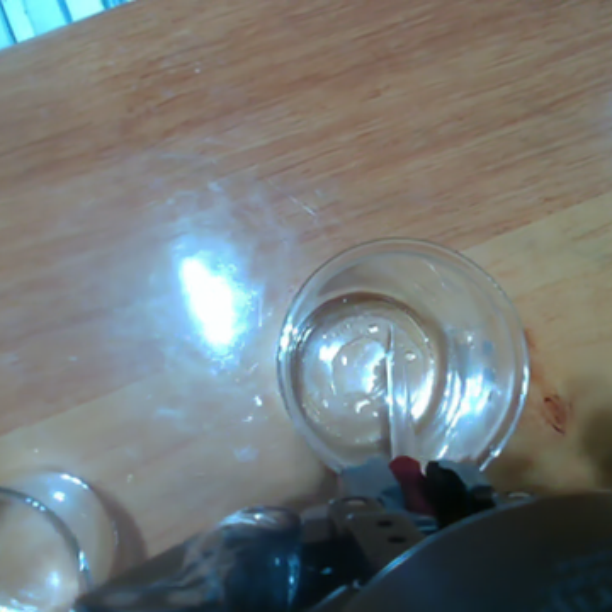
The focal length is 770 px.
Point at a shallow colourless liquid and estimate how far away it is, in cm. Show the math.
Pixel: (339, 362)
Opposite edges: (348, 447), (385, 298)
Size in pixels = sqrt((385 - 348)**2 + (447 - 298)**2) = 154 px
Actual size ~ 6.8 cm
Depth = focal length * actual size / size in pixels = 770 * 6.8 / 154 = 34.0 cm
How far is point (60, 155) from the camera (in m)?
0.35
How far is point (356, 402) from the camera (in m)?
0.34
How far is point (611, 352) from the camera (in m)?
0.35
